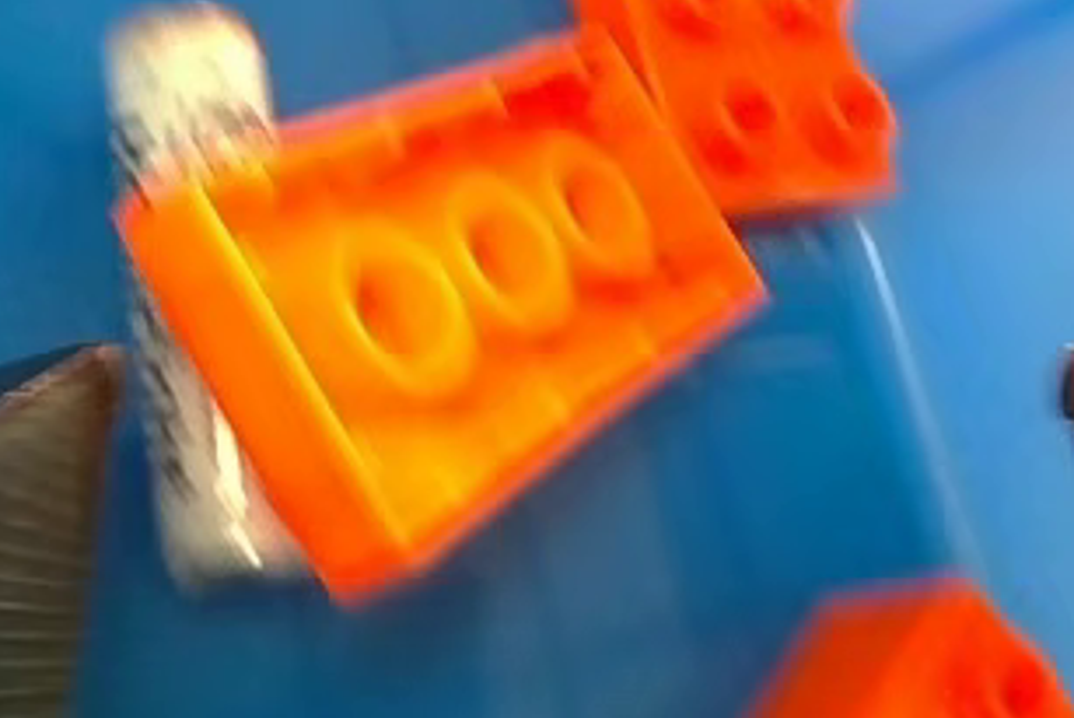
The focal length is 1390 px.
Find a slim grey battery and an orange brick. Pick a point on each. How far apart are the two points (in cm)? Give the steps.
Slim grey battery: at (187, 71), depth ~ 11.7 cm
Orange brick: at (474, 260), depth ~ 11.5 cm
Offset in the image plane ~ 2.9 cm
Depth offset = 11.7 - 11.5 = 0.2 cm
Straight-line distance = sqrt(offset in the image plane**2 + depth offset**2) = sqrt(2.9**2 + 0.2**2) = 2.9 cm
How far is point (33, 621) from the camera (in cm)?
8.0
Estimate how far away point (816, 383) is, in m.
0.153
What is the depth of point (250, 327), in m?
0.100
